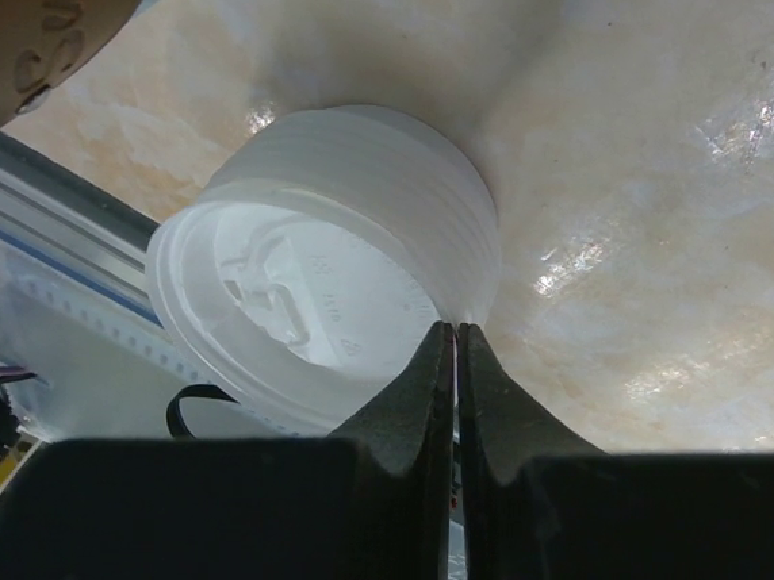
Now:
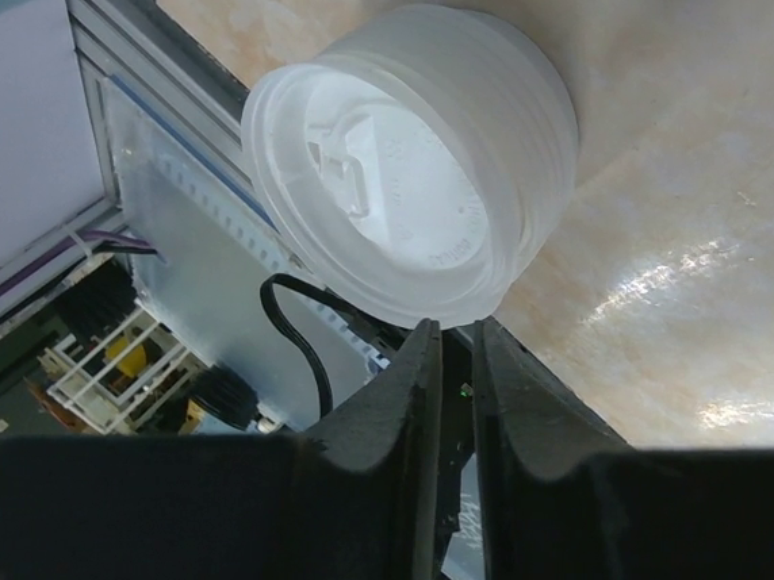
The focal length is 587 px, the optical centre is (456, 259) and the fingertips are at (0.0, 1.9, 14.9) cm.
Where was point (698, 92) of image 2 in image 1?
[597, 148]
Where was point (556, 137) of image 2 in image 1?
[471, 212]
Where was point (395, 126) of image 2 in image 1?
[315, 241]
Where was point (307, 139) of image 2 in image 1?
[222, 278]
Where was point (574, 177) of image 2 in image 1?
[499, 247]
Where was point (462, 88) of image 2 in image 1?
[367, 191]
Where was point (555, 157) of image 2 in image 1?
[475, 232]
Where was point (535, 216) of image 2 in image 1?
[471, 297]
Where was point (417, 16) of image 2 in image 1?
[303, 128]
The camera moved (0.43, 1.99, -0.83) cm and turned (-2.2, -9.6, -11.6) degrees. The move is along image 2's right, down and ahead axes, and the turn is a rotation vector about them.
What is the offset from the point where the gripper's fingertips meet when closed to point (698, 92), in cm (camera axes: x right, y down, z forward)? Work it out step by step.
Match in image 1: (597, 148)
Lens distortion: small
Corrected for the turn = (597, 148) rotated by (2.2, 9.6, 11.6) degrees = (731, 160)
Disparity in y = 160 - 92 = 68 px
Pixels from centre = 160 - 259 = -99 px
Depth = (focal length * move down - pixels from centre * move ahead) / disparity = (587 * 1.99 - (-99) * (-0.83)) / 68 = (1168.13 - 82.17) / 68 = 1085.96 / 68 = 16.0 cm
Right of the camera = (x - centre x) * depth / focal length = (698 - 456) * 16.0 / 587 = 6.6 cm
Down from the camera = (y - centre y) * depth / focal length = (92 - 259) * 16.0 / 587 = -4.6 cm
From the fingertips = (right, down, depth) - fingertips = (6.6, -4.6, 16.0) - (0.0, 1.9, 14.9) = (6.6, -6.5, 1.1) cm
Between the fingers? no
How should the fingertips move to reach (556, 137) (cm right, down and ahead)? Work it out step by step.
Match in image 1: (471, 212)
Lens distortion: small
Corrected for the turn = (471, 212) rotated by (2.2, 9.6, 11.6) degrees = (582, 202)
Disparity in y = 202 - 137 = 65 px
Pixels from centre = 202 - 259 = -57 px
Depth = (focal length * move down - pixels from centre * move ahead) / disparity = (587 * 1.99 - (-57) * (-0.83)) / 65 = (1168.13 - 47.31) / 65 = 1120.82 / 65 = 17.2 cm
Right of the camera = (x - centre x) * depth / focal length = (556 - 456) * 17.2 / 587 = 2.9 cm
Down from the camera = (y - centre y) * depth / focal length = (137 - 259) * 17.2 / 587 = -3.6 cm
From the fingertips = (right, down, depth) - fingertips = (2.9, -3.6, 17.2) - (0.0, 1.9, 14.9) = (2.9, -5.5, 2.3) cm
Between the fingers? no
